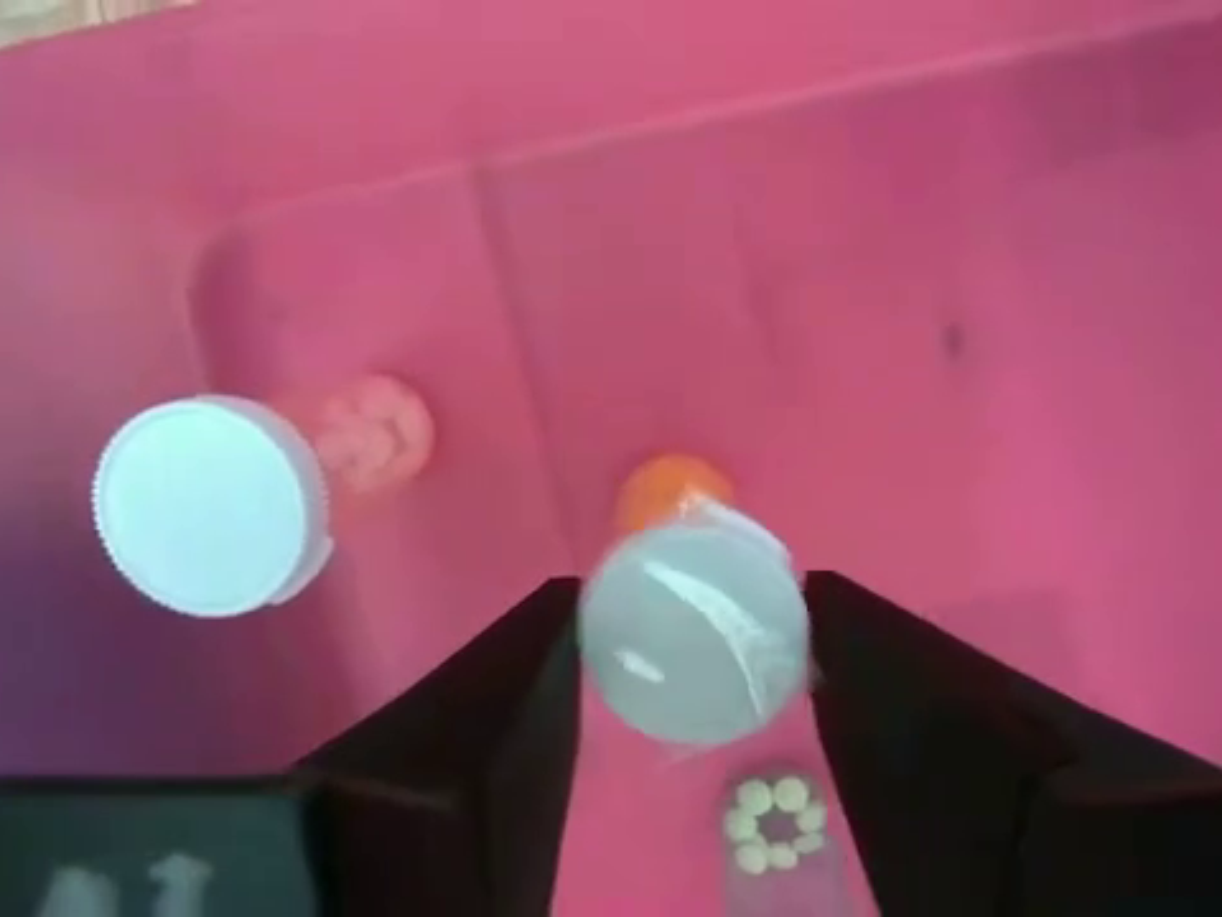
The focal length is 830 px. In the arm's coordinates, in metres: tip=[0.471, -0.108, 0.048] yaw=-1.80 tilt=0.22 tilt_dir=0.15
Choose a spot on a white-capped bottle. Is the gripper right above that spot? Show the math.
White-capped bottle: at (691, 622)
Going straight down, the gripper lands at: (686, 611)
Offset right in the picture ≈ 0.001 m
Offset up in the picture ≈ 0.005 m
Picture right, in the arm's axes = (cos(yaw), sin(yaw)) = (cos(-1.80), sin(-1.80)) = (-0.227, -0.974)
Picture up, in the arm's axes = (-sin(yaw), cos(yaw)) = (0.974, -0.227)
Move = offset right * picture right + offset up * picture up = 0.001 * (-0.227, -0.974) + 0.005 * (0.974, -0.227) = (0.005, -0.002) m
New position = tip + move = (0.471, -0.108) + (0.005, -0.002) = (0.476, -0.110) m
Length of the move = sqrt(0.005^2 + (-0.002)^2) = 0.005 m
Lined up (within 0.02 m)? 0.005 < 0.02, so yes
